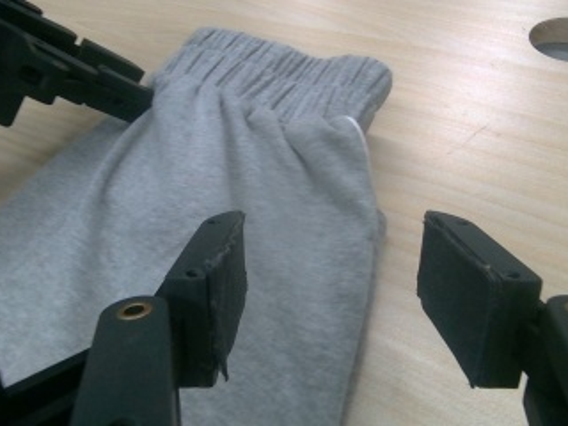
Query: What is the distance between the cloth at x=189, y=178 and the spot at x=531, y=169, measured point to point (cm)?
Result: 16.5 cm.
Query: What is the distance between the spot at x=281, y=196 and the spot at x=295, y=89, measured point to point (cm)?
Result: 6.2 cm.
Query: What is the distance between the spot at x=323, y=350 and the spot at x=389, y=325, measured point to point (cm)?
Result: 3.6 cm.
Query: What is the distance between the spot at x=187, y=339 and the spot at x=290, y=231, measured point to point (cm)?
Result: 9.1 cm.
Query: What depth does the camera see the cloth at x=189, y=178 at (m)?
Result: 0.166 m.
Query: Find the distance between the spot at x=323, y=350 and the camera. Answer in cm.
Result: 13.5 cm.
